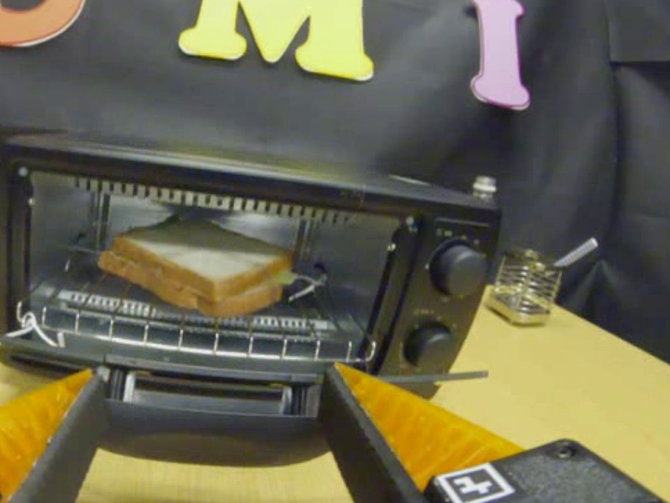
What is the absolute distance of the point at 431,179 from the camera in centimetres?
83.3

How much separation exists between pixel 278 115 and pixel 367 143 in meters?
0.164

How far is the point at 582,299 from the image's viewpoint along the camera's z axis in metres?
1.079

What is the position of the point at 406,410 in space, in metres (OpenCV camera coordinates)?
(0.024, 0.054, 0.129)

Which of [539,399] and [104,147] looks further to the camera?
[539,399]

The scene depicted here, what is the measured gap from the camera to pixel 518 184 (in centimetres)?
92.9

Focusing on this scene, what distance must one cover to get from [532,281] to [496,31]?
610 millimetres

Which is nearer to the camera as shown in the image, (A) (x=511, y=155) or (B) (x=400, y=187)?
(B) (x=400, y=187)

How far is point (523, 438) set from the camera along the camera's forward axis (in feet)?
1.062

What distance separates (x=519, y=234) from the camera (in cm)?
95.8

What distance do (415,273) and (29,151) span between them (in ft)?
0.802

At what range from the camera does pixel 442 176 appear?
84.4cm

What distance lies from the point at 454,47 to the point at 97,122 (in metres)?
0.690

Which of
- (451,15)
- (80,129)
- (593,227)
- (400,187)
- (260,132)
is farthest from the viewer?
(593,227)

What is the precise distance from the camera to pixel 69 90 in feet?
1.881

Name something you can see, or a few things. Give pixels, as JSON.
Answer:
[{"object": "wire rack", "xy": [187, 327]}, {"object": "toaster oven", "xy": [242, 272]}]

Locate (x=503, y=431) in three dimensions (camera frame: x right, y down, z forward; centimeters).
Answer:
(15.0, 17.0, 33.4)

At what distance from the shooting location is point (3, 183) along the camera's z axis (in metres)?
0.198
